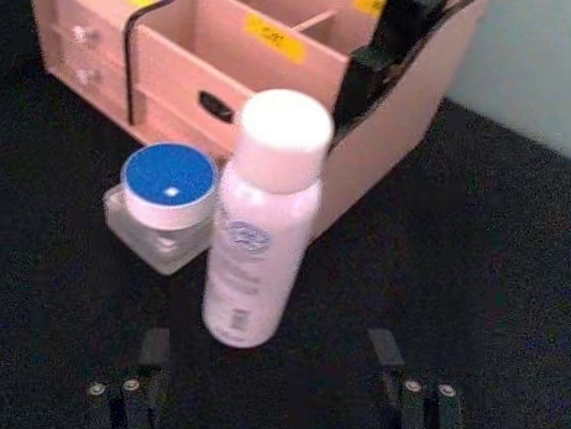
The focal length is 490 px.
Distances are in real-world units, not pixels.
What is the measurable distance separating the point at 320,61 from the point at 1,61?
289 millimetres

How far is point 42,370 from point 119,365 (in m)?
0.038

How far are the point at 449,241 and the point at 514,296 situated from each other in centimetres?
5.3

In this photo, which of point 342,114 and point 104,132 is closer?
point 342,114

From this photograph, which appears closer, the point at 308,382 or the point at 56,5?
the point at 308,382

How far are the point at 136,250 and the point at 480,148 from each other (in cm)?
31.0

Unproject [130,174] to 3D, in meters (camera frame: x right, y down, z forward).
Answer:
(-0.086, -0.022, 0.262)

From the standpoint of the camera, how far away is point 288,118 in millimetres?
175

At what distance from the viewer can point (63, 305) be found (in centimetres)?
26.4

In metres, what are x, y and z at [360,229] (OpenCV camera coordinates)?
(0.051, 0.010, 0.345)

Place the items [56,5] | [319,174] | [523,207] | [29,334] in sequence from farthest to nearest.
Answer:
1. [523,207]
2. [56,5]
3. [29,334]
4. [319,174]

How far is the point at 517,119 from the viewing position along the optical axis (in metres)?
0.488

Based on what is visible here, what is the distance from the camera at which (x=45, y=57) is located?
1.271ft

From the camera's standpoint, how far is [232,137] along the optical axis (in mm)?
299

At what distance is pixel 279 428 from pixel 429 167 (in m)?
0.246

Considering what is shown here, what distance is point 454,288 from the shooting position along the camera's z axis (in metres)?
0.328

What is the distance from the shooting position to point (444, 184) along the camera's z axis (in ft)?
1.296

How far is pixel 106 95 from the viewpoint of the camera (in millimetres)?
380

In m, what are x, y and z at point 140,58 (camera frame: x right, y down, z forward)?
(-0.100, -0.107, 0.323)

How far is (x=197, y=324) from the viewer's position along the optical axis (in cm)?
27.3

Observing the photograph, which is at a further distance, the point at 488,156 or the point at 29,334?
the point at 488,156

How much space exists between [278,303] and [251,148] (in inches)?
3.87

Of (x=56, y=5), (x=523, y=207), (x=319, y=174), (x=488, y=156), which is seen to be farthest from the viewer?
(x=488, y=156)
